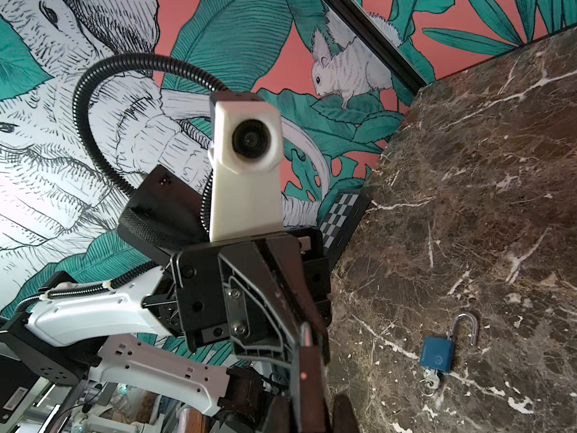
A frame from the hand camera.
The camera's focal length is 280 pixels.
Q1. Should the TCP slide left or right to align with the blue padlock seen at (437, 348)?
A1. right

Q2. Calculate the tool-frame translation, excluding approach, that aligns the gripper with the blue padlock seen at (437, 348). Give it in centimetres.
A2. right: 16.0 centimetres / down: 16.4 centimetres

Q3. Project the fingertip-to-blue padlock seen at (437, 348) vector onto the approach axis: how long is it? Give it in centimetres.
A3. 19.0 centimetres

